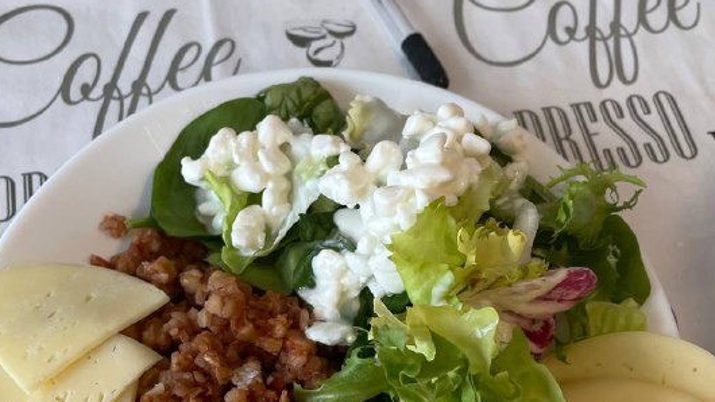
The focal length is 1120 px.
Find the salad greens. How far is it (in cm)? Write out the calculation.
Location: (445, 283)
Edge pixels: (174, 142), (640, 328)
Size in pixels = sqrt((640 - 174)^2 + (328 - 142)^2) = 502 px
True size ≈ 15.0 cm
Distance = focal length * true size / size in pixels = 1120 * 15.0 / 502 = 33.5 cm
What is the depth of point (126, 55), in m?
0.44
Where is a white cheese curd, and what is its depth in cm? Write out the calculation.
Location: (355, 188)
Edge pixels: (201, 220), (525, 161)
Size in pixels = sqrt((525 - 201)^2 + (220 - 161)^2) = 329 px
True size ≈ 10.3 cm
Distance = focal length * true size / size in pixels = 1120 * 10.3 / 329 = 35.1 cm
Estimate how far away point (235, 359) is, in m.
0.35
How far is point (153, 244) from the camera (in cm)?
36.3
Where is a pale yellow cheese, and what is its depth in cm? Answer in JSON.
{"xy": [654, 366], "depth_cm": 34.9}
